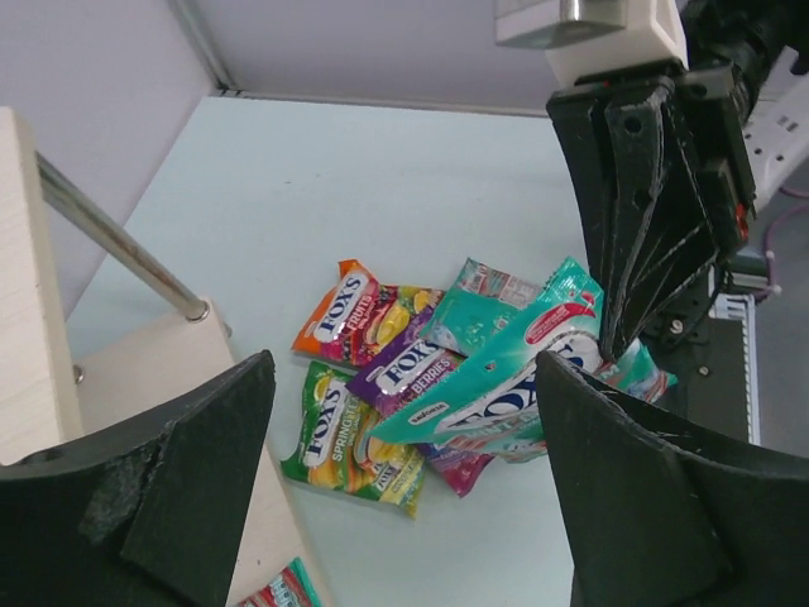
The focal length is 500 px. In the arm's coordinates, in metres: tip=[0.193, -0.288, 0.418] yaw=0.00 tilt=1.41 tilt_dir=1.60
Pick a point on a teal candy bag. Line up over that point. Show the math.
Teal candy bag: at (482, 410)
Going straight down, the gripper lands at: (470, 522)
Error right in the picture: about 0.022 m
Error up in the picture: about 0.019 m
Picture right, in the arm's axes = (cos(yaw), sin(yaw)) = (cos(0.00), sin(0.00)) = (1.000, 0.000)
Picture up, in the arm's axes = (-sin(yaw), cos(yaw)) = (0.000, 1.000)
Move = error right * picture right + error up * picture up = 0.022 * (1.000, 0.000) + 0.019 * (0.000, 1.000) = (0.022, 0.019) m
Goal = tip + move = (0.193, -0.288) + (0.022, 0.019) = (0.215, -0.269) m
Distance to move = sqrt(0.022^2 + 0.019^2) = 0.029 m
Lined up already (within 0.02 m)? 0.029 >= 0.02, so no
